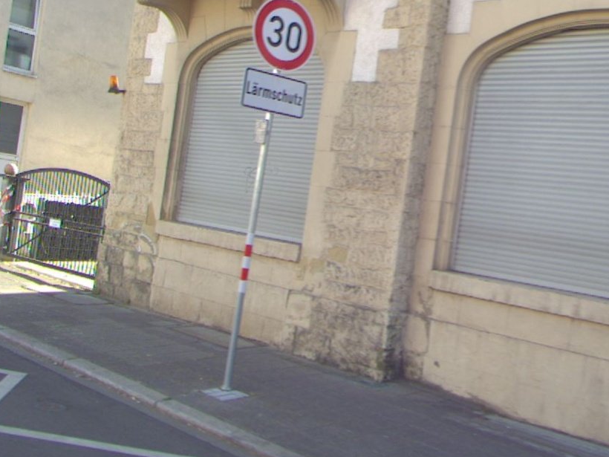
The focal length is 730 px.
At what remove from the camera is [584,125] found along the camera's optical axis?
634 cm

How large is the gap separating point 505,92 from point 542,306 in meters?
2.08

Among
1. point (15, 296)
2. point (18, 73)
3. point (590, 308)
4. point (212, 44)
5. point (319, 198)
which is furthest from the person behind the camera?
point (18, 73)

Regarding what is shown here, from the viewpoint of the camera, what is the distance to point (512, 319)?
255 inches

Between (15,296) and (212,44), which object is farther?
(15,296)

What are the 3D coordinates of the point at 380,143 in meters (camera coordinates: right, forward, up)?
(0.78, 7.35, 0.83)

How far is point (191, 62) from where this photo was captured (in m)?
9.89

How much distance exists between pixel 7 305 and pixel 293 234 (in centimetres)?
385

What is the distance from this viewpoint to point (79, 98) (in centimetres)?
1781

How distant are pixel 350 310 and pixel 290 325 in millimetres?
863

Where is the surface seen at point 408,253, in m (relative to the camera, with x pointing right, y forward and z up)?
(1.04, 7.20, -0.24)

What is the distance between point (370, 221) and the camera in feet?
24.2

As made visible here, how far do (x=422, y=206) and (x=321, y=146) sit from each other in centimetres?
137

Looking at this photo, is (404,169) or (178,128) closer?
(404,169)

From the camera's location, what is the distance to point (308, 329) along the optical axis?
25.7ft

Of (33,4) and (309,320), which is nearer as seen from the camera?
(309,320)

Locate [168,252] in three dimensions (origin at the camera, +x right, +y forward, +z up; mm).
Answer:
(-1707, 9770, -292)

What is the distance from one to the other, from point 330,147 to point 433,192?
4.24 ft

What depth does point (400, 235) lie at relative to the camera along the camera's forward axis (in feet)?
23.4

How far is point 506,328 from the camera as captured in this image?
650cm

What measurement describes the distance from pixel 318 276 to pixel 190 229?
229 cm

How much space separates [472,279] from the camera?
6901mm

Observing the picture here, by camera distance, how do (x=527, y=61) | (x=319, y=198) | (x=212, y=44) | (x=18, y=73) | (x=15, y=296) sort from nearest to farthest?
(x=527, y=61) < (x=319, y=198) < (x=212, y=44) < (x=15, y=296) < (x=18, y=73)
